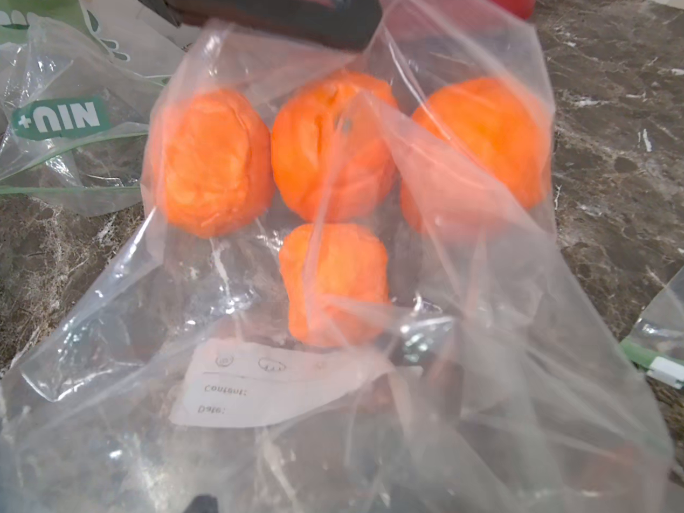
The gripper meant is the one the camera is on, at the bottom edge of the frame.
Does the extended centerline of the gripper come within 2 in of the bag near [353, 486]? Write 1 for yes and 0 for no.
0
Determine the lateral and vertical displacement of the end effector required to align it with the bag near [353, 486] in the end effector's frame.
1.0 in to the right and 3.1 in down
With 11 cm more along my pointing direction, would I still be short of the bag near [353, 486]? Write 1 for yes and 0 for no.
0
